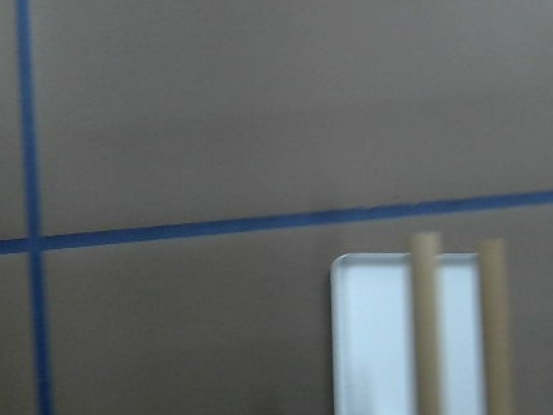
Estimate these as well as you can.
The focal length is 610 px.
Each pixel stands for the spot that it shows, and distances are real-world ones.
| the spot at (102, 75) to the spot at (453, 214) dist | 10.7 in |
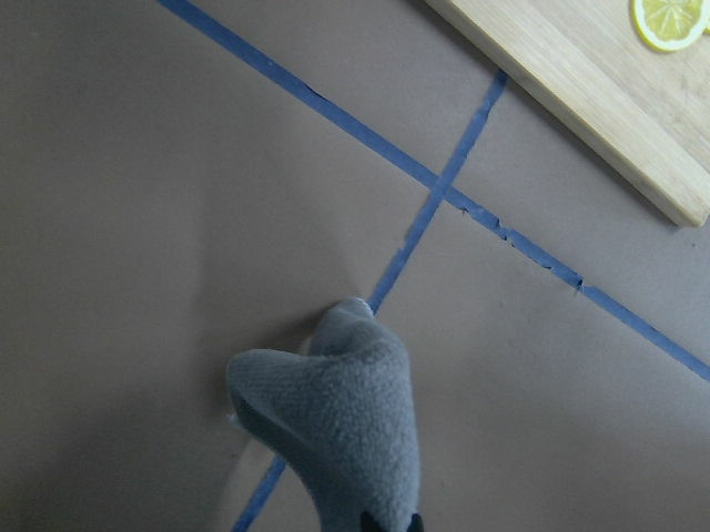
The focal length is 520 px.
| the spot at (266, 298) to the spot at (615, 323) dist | 10.0 in |
